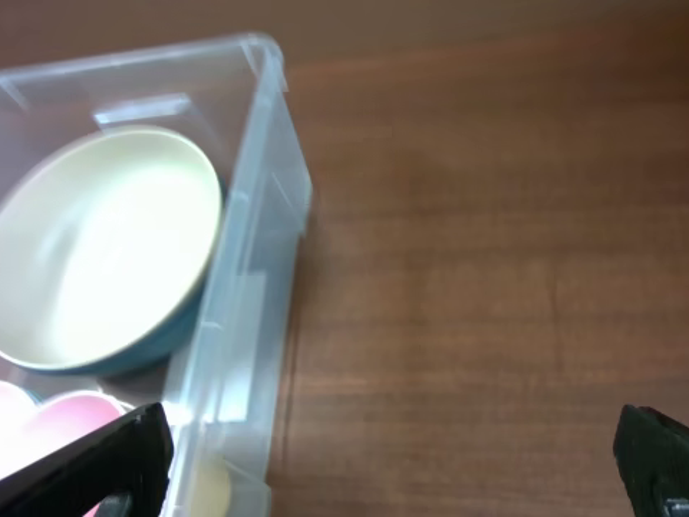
Q: How far must I translate sideways so my jaws align with the container seen at (200, 88)?
(A) 0.17 metres right
(B) 0.17 metres left
A: (B) 0.17 metres left
Q: Should the hand be moved left or right to match up with the white bowl seen at (101, 234)?
(A) left
(B) right
A: (A) left
Q: would 0.21 metres of forward travel leave the gripper short of the white bowl seen at (101, 234)
(A) Yes
(B) No
A: (A) Yes
Q: How much higher or lower than the tool line is the container seen at (200, 88), as seen by the wrist camera?
(A) 0.04 metres down
(B) 0.04 metres up
A: (B) 0.04 metres up
Q: Is the gripper going to be short of the container seen at (200, 88) even after moving 0.2 metres in the direction it points?
(A) No
(B) Yes
A: (B) Yes
